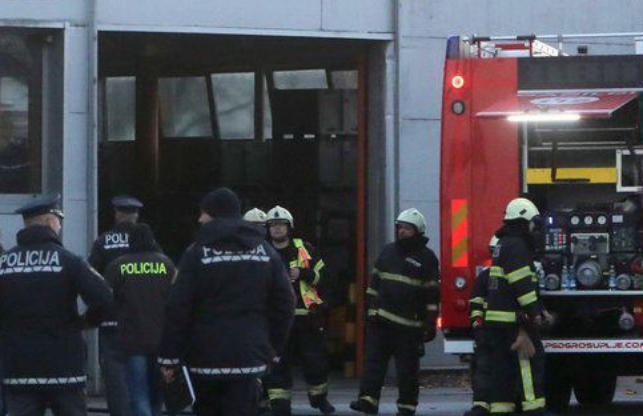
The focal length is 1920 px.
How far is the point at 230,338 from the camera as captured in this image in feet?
31.5

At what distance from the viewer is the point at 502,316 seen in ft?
50.7

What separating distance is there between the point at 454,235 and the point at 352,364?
672 centimetres

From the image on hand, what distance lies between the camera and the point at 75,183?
20.0 meters

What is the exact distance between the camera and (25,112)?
2019 cm

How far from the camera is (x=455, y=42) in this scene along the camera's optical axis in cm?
1644

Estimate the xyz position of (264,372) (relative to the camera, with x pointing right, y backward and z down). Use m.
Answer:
(-0.29, -9.65, 0.82)

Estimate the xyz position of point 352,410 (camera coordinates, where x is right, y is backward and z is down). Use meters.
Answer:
(0.29, -18.00, 1.89)

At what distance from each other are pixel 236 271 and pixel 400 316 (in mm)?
7161

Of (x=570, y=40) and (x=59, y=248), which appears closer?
(x=59, y=248)

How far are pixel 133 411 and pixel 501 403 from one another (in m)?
3.39

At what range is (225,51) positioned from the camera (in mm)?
23829

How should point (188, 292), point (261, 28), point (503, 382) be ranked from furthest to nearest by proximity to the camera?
point (261, 28), point (503, 382), point (188, 292)

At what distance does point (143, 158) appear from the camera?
2656 cm

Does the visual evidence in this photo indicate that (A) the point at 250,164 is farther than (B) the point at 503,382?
Yes

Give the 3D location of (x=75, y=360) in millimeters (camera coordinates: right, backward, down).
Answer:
(-1255, -9845, 777)

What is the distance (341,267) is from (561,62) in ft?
26.6

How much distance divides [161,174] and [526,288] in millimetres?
11860

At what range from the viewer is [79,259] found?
10071 millimetres

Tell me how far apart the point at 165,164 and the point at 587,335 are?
36.9 feet

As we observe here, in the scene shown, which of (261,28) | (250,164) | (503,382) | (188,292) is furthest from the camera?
(250,164)

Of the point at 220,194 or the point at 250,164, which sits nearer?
the point at 220,194

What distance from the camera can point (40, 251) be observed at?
9.95 meters
